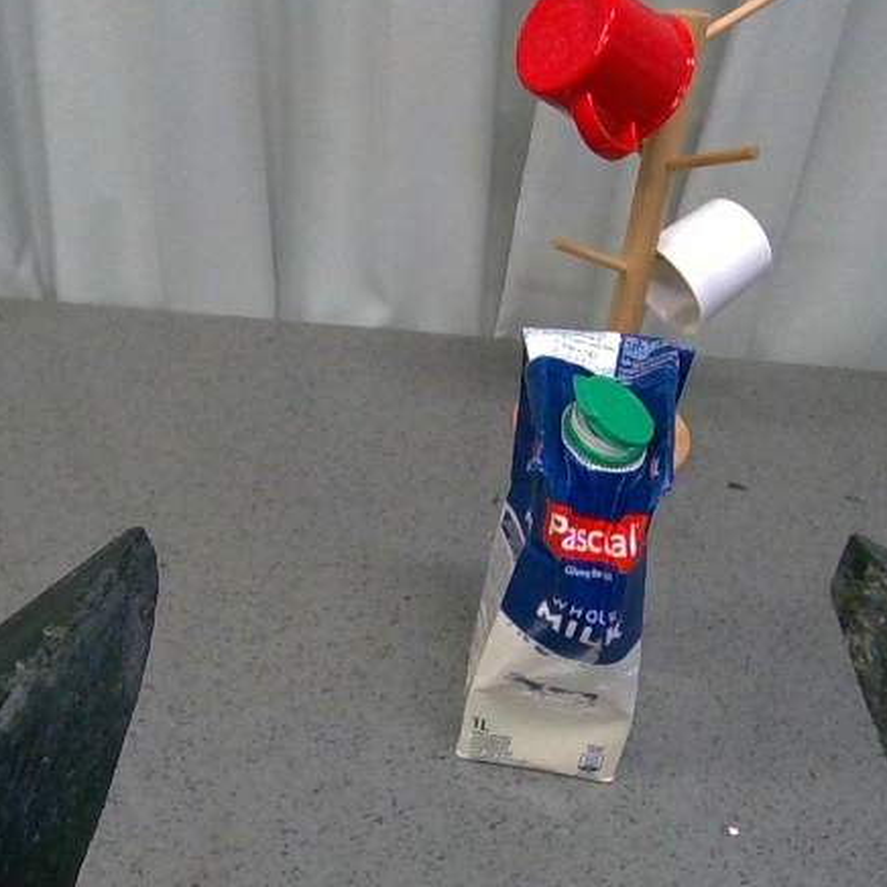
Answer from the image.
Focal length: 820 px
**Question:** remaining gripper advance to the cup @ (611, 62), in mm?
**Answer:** ~353 millimeters

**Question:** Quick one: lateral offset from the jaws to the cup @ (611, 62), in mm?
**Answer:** 87 millimeters right

